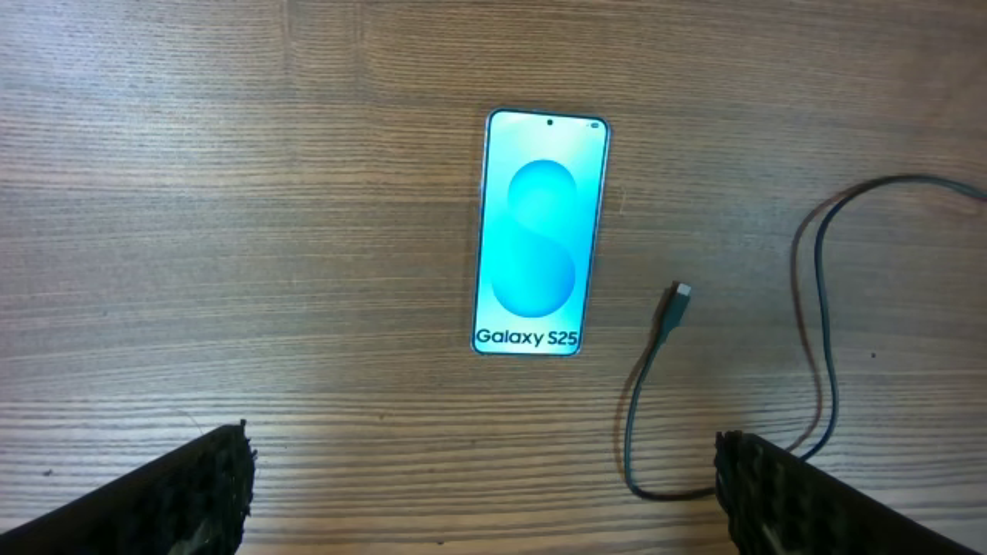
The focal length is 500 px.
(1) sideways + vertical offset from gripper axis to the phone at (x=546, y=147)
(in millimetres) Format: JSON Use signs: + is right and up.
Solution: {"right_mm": 30, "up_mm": 15}
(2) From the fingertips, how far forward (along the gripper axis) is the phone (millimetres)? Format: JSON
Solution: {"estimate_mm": 215}
